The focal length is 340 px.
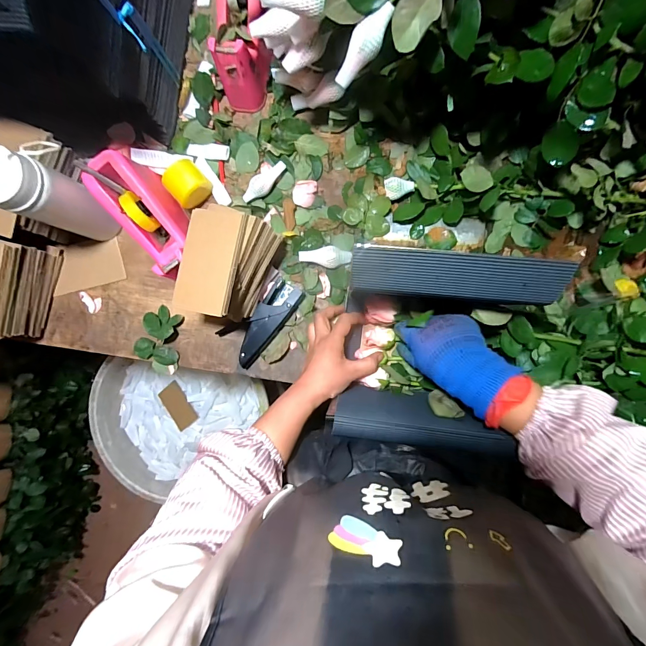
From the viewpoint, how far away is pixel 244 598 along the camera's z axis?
0.719ft

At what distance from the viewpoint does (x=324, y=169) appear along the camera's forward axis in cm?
54.7

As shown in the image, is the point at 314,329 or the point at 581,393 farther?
the point at 314,329

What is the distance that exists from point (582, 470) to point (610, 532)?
0.052 m

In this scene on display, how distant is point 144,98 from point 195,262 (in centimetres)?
24.7

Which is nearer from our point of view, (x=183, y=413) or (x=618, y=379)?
(x=618, y=379)

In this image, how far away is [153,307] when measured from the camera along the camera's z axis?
58.1cm

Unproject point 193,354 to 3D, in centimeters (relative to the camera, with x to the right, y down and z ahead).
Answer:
(-21.8, 5.3, 57.4)

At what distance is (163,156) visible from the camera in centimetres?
54.3

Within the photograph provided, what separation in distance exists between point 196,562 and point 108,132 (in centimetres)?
60.1

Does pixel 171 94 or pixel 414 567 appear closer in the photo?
pixel 414 567

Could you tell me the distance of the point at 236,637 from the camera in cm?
19.8

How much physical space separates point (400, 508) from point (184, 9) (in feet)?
2.460

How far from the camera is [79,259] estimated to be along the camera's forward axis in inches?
23.14

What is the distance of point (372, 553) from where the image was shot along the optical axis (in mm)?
221

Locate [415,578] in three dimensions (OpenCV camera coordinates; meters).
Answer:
(0.056, 0.154, 0.205)

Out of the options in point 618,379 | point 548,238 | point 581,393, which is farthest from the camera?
point 548,238

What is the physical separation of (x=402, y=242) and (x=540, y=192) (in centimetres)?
20.5

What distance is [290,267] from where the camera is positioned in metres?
0.550

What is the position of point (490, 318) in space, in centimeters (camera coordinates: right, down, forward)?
(20.0, -0.6, 40.6)

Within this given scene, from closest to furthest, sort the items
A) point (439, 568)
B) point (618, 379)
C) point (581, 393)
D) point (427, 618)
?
1. point (427, 618)
2. point (439, 568)
3. point (581, 393)
4. point (618, 379)

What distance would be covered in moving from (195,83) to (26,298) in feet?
1.423

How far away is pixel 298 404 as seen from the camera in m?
0.434
